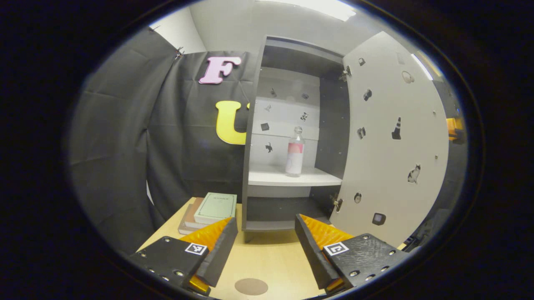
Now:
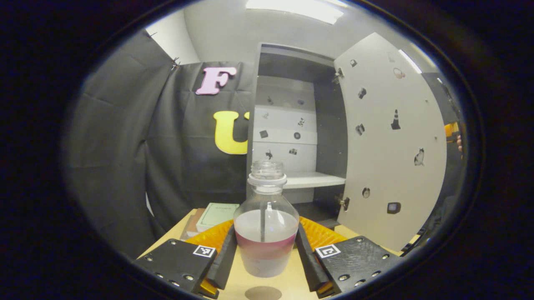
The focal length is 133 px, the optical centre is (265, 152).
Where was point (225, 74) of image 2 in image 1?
[229, 63]
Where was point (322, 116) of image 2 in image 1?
[326, 113]
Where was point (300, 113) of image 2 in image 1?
[303, 107]
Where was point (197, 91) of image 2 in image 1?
[201, 80]
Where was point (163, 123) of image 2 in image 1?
[165, 113]
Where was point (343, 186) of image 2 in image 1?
[338, 186]
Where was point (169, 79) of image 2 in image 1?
[172, 68]
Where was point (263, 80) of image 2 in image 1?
[268, 72]
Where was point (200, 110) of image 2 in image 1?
[202, 99]
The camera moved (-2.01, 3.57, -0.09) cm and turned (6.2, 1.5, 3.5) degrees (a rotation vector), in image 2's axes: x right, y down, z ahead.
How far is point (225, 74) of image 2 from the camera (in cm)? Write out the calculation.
Match in image 1: (229, 63)
Lens distortion: too large to triangulate
Estimated depth ≈ 87.0 cm
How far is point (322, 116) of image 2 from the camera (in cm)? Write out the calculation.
Match in image 1: (326, 113)
Lens distortion: too large to triangulate
Estimated depth ≈ 64.5 cm
